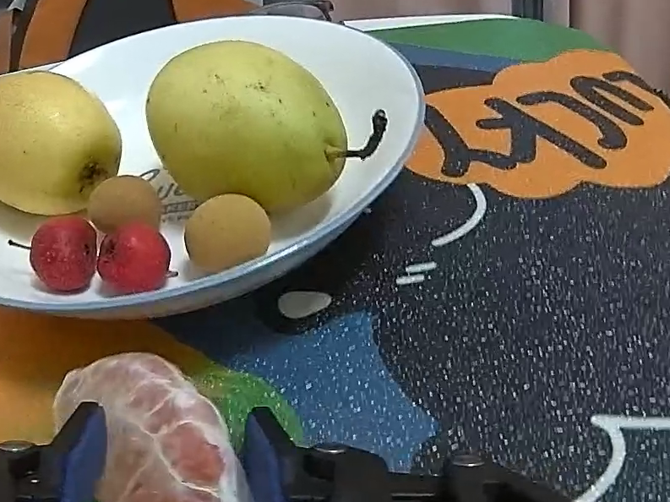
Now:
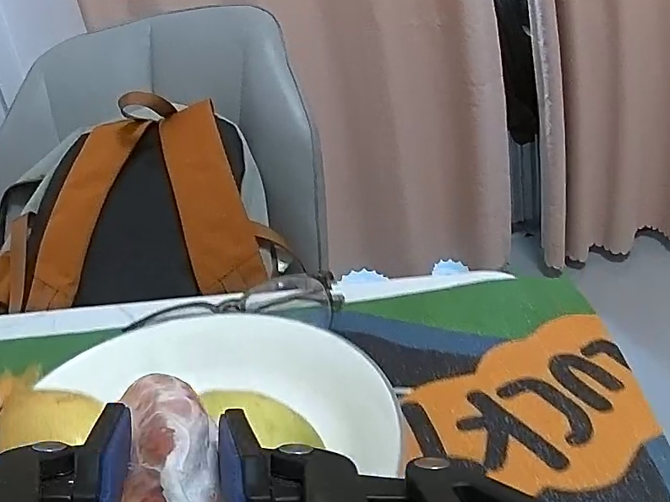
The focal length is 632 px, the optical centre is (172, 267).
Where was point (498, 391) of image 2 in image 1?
[517, 99]
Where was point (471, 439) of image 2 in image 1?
[495, 136]
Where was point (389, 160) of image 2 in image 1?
out of view
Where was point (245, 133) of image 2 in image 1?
out of view
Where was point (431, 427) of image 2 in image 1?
[449, 126]
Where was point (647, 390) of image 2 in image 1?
hidden
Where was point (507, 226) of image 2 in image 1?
hidden
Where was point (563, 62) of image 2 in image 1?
out of view
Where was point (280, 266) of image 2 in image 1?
hidden
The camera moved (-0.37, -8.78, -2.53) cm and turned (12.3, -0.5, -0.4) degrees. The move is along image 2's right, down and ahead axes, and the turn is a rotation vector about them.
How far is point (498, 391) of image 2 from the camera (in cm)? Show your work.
Same point in image 1: (517, 99)
Lens distortion: too large to triangulate
Depth ≈ 30.0 cm
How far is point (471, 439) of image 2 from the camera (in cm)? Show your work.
Same point in image 1: (495, 136)
Lens distortion: too large to triangulate
Depth ≈ 27.9 cm
